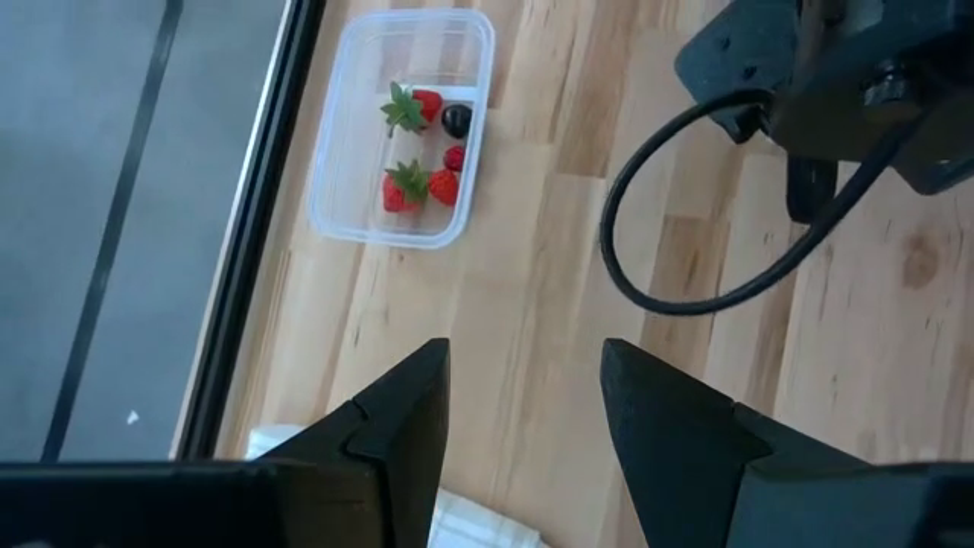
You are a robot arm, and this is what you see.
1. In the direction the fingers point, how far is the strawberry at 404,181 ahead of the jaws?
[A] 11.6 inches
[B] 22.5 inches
[A] 11.6 inches
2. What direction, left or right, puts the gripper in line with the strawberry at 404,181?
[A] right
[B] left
[B] left
